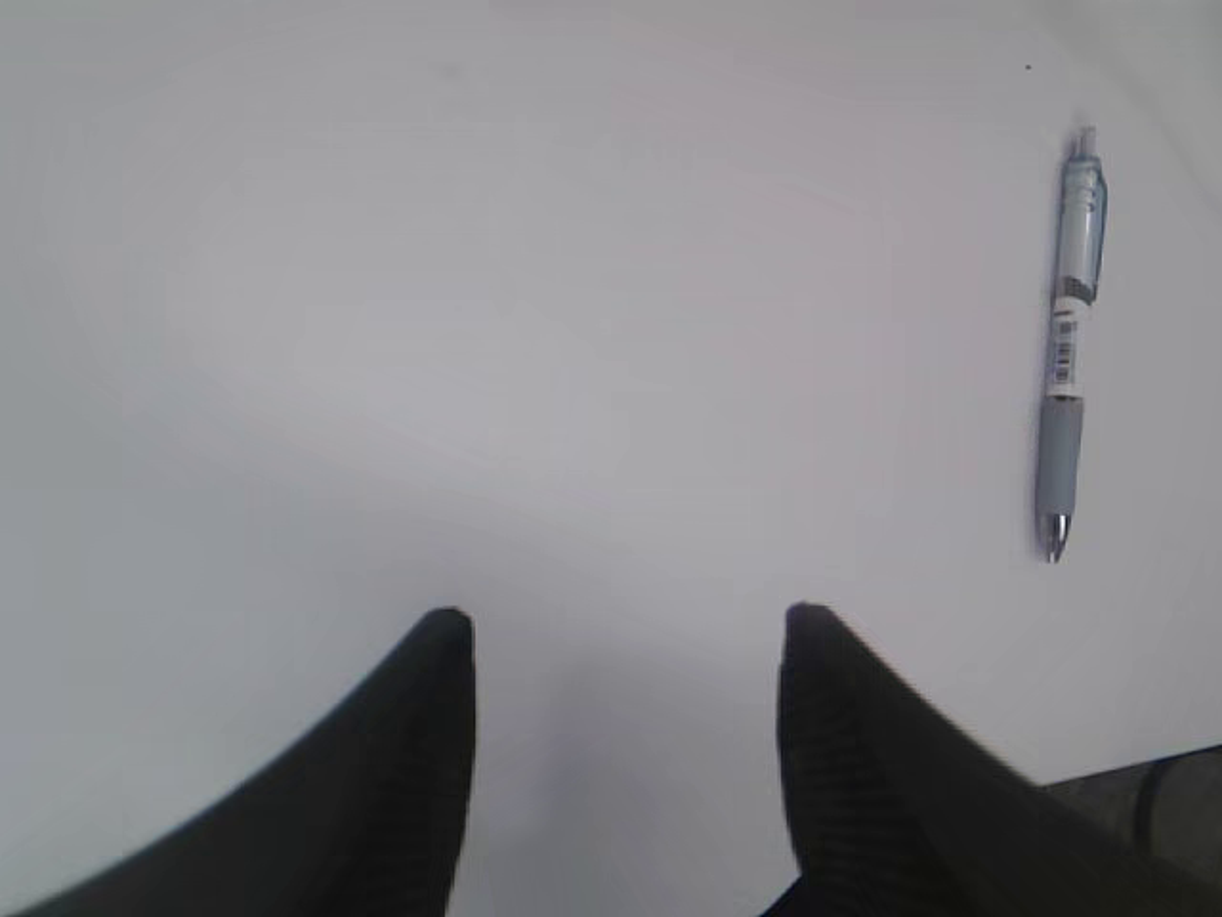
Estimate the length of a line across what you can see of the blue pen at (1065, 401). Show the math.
Physical size ≈ 14.8 cm
Edges: (1051, 560), (1090, 128)
Apparent size = √((1090 − 1051)² + (560 − 128)²) = 434 px
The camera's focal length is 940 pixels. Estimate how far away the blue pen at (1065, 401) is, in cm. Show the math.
Depth = focal length × physical size / apparent size = 940 × 14.8 / 434 = 32.1 cm
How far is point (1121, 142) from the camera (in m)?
0.330
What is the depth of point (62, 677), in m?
0.274
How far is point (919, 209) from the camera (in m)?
0.318
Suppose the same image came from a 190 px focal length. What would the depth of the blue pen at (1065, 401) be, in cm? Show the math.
Depth = focal length × physical size / apparent size = 190 × 14.8 / 434 = 6.5 cm
